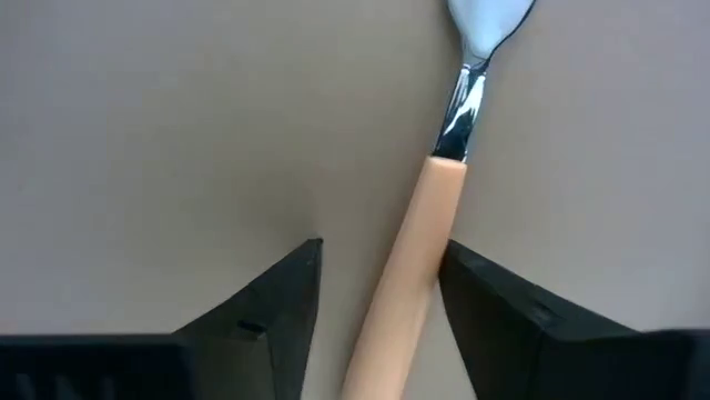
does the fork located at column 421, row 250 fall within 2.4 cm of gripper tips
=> yes
